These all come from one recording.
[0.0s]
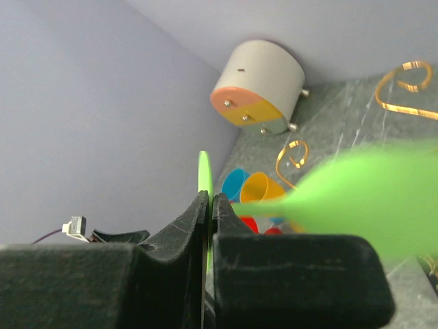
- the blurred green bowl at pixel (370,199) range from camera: 162mm
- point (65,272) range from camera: 31mm
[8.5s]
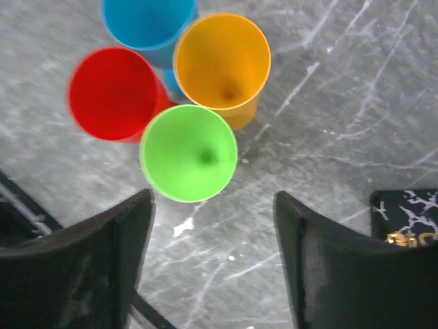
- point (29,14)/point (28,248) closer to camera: point (28,248)
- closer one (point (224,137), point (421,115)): point (224,137)
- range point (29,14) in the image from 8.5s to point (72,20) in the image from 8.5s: 70mm
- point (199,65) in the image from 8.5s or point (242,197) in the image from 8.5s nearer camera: point (199,65) in the image from 8.5s
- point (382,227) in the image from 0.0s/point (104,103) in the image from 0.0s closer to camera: point (382,227) in the image from 0.0s
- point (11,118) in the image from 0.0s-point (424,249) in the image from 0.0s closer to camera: point (424,249) in the image from 0.0s
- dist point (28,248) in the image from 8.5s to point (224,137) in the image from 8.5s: 195mm
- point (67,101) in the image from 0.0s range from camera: 790mm
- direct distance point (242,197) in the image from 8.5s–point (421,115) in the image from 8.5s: 277mm
